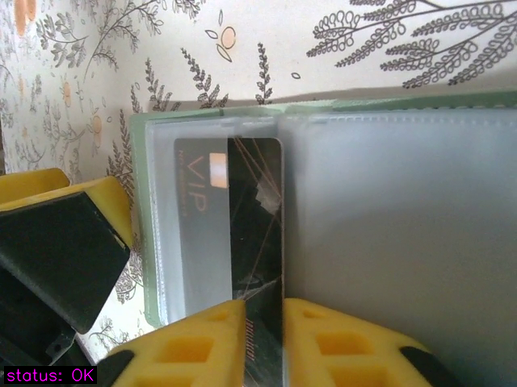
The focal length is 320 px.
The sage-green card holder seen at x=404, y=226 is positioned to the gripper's right.
